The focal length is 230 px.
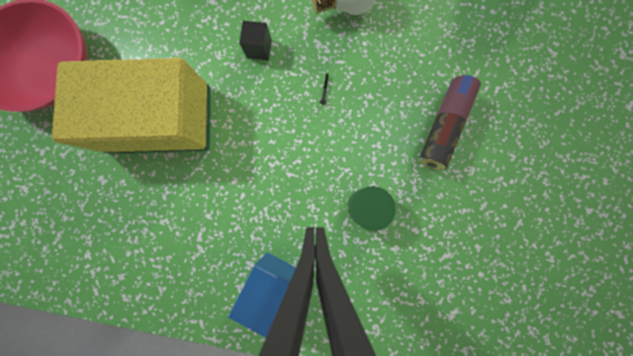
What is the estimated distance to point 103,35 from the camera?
0.197m

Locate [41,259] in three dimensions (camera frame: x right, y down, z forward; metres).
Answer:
(-0.219, 0.065, 0.180)

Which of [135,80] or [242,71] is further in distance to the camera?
[242,71]

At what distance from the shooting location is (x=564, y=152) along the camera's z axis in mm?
182

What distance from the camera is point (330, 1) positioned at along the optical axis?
0.576 feet

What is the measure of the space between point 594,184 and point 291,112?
0.248m

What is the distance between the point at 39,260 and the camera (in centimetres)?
18.0

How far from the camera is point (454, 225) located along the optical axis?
0.178m

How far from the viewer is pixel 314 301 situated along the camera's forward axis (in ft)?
0.571

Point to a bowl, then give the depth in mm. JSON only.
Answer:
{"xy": [35, 52], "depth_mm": 192}

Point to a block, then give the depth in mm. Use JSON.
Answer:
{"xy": [262, 294], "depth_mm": 141}

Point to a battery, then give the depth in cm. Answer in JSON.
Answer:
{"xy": [449, 122], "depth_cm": 16.5}

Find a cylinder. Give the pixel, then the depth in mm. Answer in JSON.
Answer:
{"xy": [372, 208], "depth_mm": 159}

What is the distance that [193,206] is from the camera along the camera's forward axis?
18.2cm

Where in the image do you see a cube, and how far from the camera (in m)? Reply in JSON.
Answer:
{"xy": [255, 40], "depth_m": 0.174}

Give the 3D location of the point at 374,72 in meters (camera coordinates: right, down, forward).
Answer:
(0.049, -0.088, 0.190)

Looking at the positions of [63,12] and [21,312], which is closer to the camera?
[63,12]

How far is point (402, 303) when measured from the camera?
17.3 cm

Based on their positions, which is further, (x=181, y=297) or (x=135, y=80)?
(x=181, y=297)

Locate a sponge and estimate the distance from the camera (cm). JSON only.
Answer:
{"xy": [132, 106], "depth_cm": 14.8}

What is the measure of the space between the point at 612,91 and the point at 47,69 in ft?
1.537

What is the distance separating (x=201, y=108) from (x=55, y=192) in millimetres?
141

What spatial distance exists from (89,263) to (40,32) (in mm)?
198
